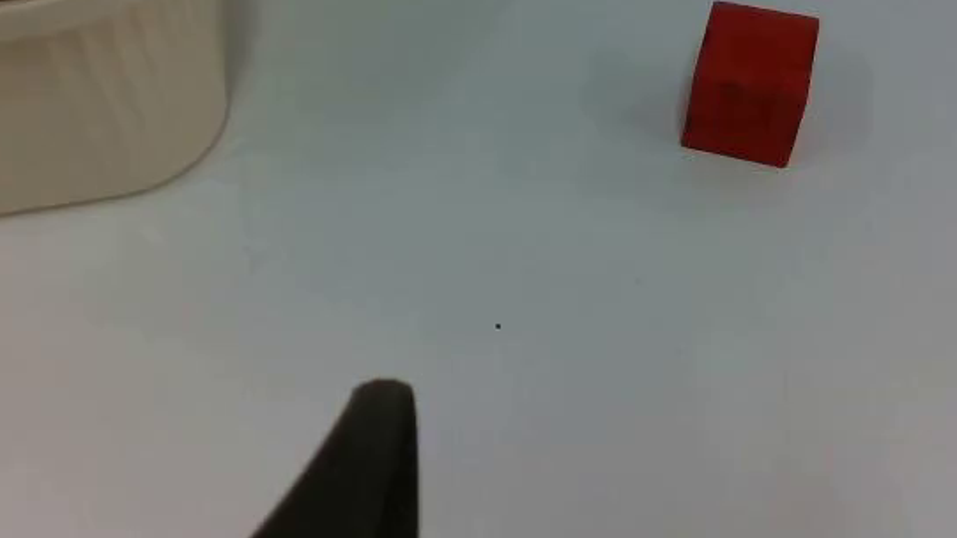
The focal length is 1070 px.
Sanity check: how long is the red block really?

The longest visible dimension of the red block is 0.068 metres.

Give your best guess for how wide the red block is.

The red block has a width of 0.047 metres.

